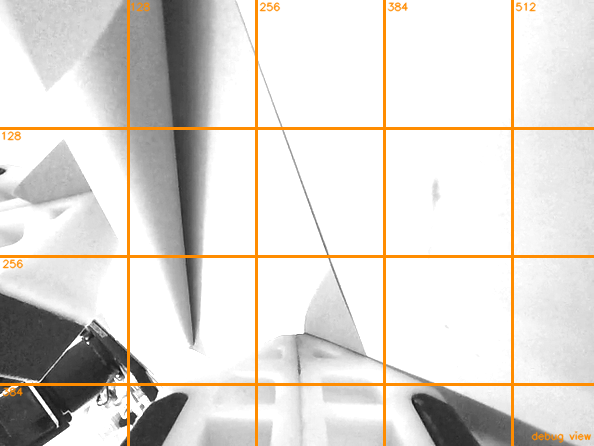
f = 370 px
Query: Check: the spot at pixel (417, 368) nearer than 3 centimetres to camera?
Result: no
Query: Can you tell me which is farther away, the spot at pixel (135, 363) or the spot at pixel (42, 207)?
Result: spot at pixel (135, 363)
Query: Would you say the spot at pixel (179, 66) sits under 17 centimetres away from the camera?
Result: yes
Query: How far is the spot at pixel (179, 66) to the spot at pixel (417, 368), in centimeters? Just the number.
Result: 7.1
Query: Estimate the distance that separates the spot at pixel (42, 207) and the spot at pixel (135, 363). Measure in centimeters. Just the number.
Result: 31.3
